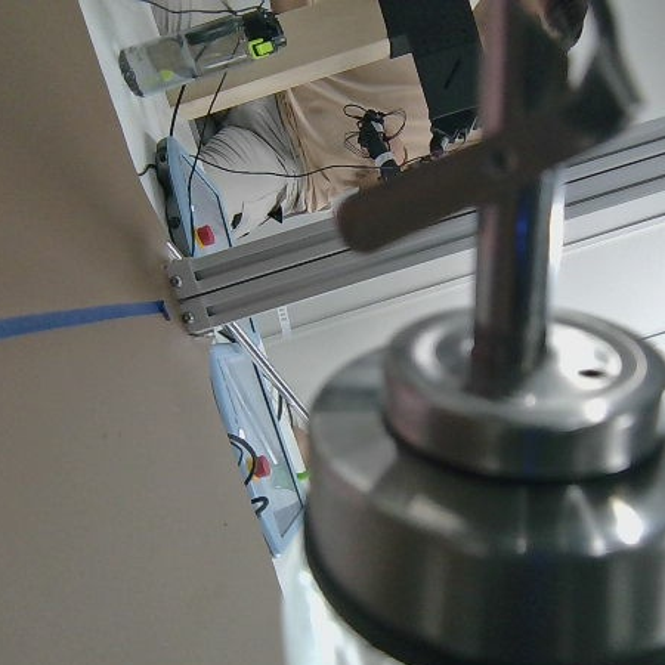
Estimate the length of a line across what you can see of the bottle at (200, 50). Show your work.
Actual size ~ 23.6 cm
Opposite edges: (125, 76), (279, 25)
Apparent size = sqrt((279 - 125)**2 + (76 - 25)**2) = 162 px
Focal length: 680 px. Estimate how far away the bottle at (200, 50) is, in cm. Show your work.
Distance = focal length * actual size / apparent size = 680 * 23.6 / 162 = 99.1 cm
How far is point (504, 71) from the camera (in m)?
0.15
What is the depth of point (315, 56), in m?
1.20
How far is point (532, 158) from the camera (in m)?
0.15
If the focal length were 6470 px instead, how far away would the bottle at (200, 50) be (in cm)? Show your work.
Distance = focal length * actual size / apparent size = 6470 * 23.6 / 162 = 942.5 cm
